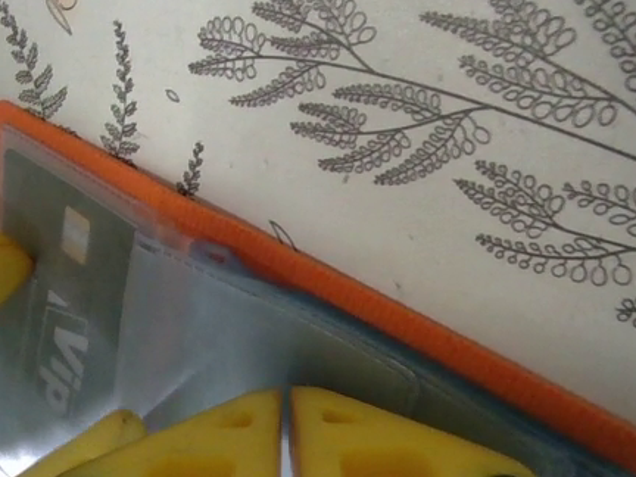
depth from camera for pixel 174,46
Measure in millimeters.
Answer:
96
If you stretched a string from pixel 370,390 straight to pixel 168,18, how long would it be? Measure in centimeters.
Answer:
7.0
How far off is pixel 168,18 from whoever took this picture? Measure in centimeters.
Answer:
9.5
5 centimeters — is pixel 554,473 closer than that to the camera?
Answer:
no
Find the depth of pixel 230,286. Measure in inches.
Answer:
4.0
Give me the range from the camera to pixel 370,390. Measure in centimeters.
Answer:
9.1
